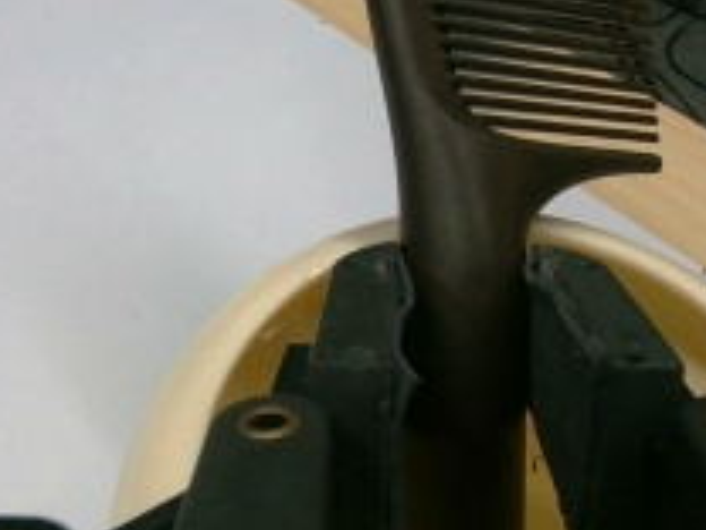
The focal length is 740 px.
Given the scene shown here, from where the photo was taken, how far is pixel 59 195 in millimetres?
263

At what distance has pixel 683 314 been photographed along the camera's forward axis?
11.0 cm

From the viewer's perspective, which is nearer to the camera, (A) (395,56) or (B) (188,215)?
(A) (395,56)

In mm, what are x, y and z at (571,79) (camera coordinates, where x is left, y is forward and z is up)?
(-34, 112, 28)

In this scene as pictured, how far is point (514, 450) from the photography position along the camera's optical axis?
0.097 metres

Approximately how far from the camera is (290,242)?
24.8cm

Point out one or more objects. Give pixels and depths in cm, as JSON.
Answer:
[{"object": "dark brown comb", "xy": [500, 62], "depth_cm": 10.7}]

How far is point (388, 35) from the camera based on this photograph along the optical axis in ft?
0.341

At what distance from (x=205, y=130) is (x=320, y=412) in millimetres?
231

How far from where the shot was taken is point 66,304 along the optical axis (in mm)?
231

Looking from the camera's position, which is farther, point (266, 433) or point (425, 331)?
point (425, 331)

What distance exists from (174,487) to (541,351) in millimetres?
46

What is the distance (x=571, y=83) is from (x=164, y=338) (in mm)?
151

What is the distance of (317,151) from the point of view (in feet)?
0.917

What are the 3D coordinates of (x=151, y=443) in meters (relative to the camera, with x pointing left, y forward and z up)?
(0.026, 0.097, -0.023)

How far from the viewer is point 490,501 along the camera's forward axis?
0.314 ft

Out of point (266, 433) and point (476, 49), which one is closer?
point (266, 433)
